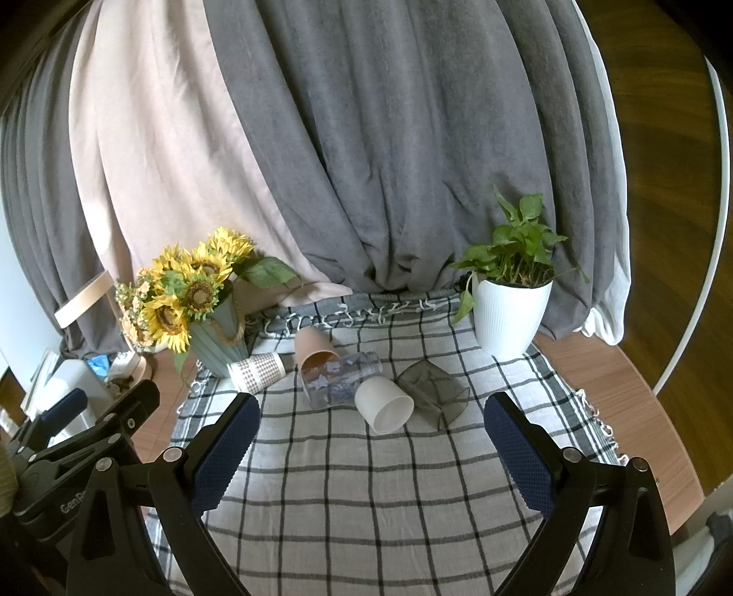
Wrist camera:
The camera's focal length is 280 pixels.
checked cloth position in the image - [367, 495]
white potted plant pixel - [511, 312]
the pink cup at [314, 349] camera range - 45.5 centimetres
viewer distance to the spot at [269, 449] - 37.6 centimetres
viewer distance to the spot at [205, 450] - 6.9 centimetres
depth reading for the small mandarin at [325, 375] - Can't see any small mandarin
